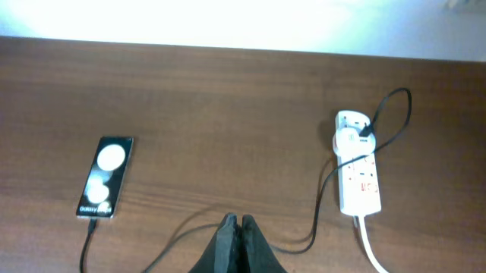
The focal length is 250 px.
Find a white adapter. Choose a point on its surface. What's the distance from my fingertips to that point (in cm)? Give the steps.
Where the fingertips would meet: at (240, 226), depth ≈ 9.5 cm
White adapter: at (360, 201), depth ≈ 42.3 cm
Forward = object depth - fingertip depth = 42.3 - 9.5 = 32.8 cm
Right of the fingertips ≈ 20.6 cm
Down from the fingertips ≈ 7.9 cm
Total distance = √(forward² + right² + down²) = √(32.8² + 20.6² + 7.9²) = 39.5 cm
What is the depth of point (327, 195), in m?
0.456
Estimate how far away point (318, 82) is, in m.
0.586
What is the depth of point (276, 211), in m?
0.444
